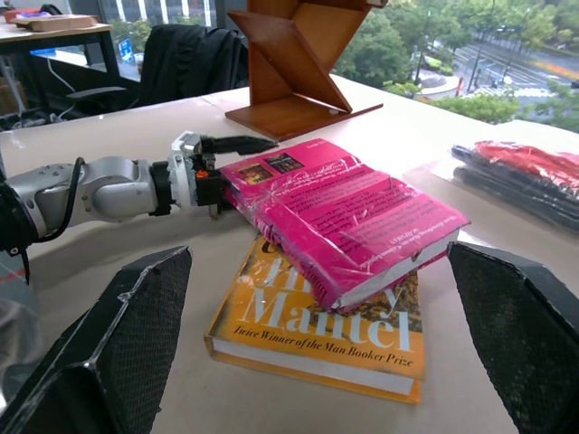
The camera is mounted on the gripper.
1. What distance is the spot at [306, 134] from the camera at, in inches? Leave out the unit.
24.1
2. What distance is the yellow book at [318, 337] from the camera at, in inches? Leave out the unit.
10.2
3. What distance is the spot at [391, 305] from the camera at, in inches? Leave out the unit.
11.0
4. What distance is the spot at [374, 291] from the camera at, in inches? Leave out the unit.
11.1
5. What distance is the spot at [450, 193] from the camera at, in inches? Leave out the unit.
18.4
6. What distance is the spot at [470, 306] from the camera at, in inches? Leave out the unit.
3.5
